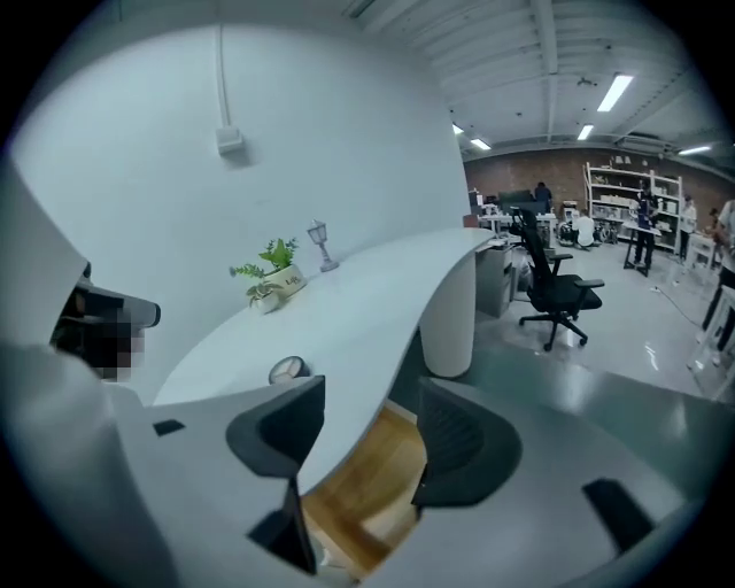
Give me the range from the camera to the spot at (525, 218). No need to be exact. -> 38 in
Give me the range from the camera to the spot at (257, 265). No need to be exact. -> 22 in
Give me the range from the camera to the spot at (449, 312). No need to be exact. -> 27 in
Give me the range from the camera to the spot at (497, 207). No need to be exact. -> 110 in
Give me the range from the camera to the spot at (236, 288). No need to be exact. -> 21 in
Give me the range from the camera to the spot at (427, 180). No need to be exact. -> 43 in
